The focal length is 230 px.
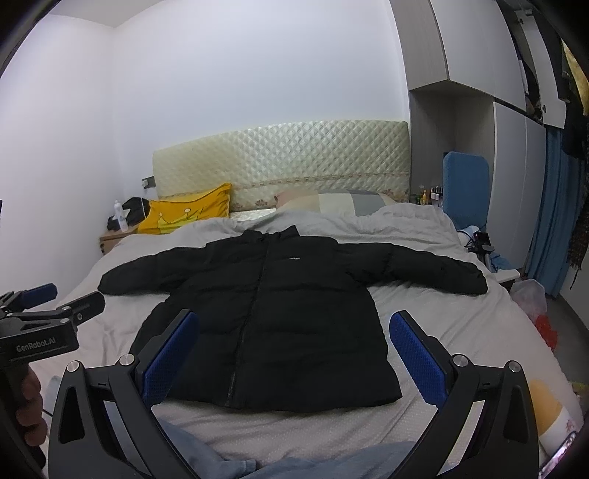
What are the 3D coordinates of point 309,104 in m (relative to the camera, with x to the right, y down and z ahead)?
(0.098, -0.867, 1.189)

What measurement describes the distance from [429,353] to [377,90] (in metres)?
1.554

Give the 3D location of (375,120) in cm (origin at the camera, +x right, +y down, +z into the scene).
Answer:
(49.5, -75.1, 114.1)

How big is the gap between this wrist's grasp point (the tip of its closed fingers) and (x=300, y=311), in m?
0.356

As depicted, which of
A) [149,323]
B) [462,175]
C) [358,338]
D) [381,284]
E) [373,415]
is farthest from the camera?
[462,175]

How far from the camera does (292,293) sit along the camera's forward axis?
536 millimetres

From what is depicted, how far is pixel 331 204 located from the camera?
3.524 feet

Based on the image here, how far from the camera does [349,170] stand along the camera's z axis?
126.9 cm

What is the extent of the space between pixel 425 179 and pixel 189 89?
1707 mm

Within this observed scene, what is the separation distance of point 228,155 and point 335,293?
1116mm

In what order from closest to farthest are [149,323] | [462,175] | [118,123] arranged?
[149,323] → [462,175] → [118,123]

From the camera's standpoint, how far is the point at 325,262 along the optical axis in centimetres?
64.5

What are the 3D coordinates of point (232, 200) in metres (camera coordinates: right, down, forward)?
(-0.381, -0.290, 1.373)

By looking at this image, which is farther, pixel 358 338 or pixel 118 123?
pixel 118 123

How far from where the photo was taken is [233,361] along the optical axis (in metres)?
0.341

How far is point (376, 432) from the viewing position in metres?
0.241

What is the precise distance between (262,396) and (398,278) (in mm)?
458

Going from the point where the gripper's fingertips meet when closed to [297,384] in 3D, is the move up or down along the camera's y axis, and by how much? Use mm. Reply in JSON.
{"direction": "down", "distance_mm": 170}

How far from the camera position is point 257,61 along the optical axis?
106.3 cm

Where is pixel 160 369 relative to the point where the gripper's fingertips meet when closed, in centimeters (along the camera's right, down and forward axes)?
(-5.2, 1.1, -6.2)

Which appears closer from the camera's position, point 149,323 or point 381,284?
point 149,323

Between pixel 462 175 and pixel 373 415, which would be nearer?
pixel 373 415

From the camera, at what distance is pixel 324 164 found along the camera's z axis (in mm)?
1265

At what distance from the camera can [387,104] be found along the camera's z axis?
1.159 meters

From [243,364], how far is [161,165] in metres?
1.466

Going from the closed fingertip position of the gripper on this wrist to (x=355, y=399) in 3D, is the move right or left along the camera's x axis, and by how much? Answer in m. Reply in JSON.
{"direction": "right", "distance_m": 0.088}

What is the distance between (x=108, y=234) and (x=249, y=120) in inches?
49.81
